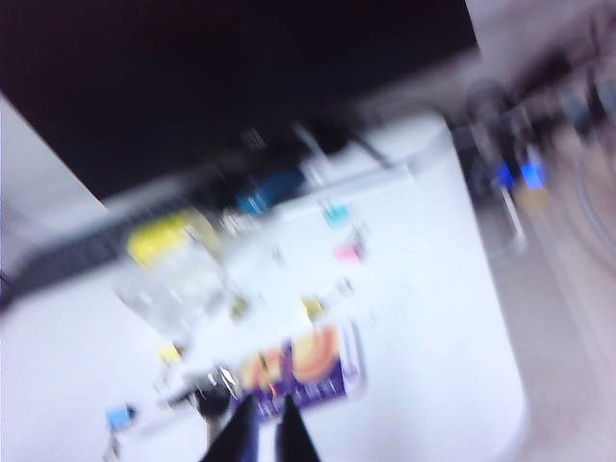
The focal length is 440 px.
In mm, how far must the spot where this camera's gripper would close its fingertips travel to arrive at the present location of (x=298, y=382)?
260

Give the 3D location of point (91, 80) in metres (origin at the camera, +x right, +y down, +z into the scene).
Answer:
(-0.260, -0.175, 0.516)

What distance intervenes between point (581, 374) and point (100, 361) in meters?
0.470

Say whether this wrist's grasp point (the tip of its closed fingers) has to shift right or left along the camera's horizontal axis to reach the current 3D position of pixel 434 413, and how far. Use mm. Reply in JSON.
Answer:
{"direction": "right", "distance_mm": 86}

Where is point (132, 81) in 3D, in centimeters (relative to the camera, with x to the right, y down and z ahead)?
(-21.0, -17.2, 51.1)

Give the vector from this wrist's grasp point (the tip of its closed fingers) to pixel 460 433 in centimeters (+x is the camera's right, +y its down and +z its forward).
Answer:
(9.8, 8.6, 17.0)

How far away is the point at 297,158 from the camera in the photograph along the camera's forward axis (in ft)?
2.001

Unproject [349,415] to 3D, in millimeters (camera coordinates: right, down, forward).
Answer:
(25, 130, 307)

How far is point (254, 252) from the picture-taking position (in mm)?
518

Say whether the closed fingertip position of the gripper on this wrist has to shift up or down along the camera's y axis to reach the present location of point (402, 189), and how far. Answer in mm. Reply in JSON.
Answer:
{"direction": "up", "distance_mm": 81}

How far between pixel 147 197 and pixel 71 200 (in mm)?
148

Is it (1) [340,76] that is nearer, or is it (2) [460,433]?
(2) [460,433]

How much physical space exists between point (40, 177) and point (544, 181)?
765 mm

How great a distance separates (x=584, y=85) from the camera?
1.572 feet

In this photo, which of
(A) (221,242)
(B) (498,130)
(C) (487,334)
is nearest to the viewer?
(C) (487,334)

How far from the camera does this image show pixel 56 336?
0.585 m

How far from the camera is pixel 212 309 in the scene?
1.548ft

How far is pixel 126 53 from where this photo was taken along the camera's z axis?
489 mm

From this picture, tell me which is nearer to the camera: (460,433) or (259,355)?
(460,433)

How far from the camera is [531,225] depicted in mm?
433

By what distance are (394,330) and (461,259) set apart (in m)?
0.084

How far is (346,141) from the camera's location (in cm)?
60.5

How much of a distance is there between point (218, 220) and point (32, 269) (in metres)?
0.422

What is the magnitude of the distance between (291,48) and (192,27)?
106mm

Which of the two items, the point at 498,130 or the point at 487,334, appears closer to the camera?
the point at 487,334

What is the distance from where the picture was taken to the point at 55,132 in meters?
0.574

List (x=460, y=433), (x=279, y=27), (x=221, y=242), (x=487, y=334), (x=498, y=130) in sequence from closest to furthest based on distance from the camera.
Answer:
(x=460, y=433)
(x=487, y=334)
(x=279, y=27)
(x=498, y=130)
(x=221, y=242)
